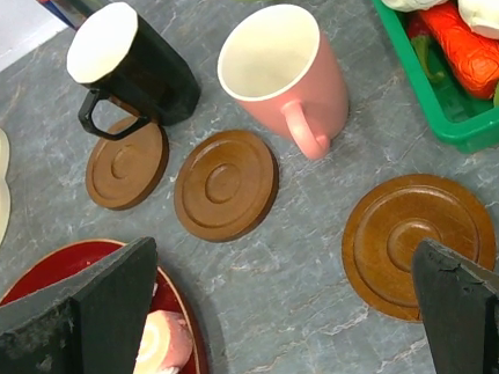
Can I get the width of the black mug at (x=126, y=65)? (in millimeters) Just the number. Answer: 95
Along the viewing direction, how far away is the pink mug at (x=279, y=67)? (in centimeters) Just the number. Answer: 37.0
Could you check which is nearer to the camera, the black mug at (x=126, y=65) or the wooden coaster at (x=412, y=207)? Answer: wooden coaster
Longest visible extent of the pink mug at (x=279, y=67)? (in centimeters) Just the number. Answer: 11.5
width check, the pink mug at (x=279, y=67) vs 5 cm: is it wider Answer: Yes
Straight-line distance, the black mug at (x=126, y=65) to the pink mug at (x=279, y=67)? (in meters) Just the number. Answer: 0.135
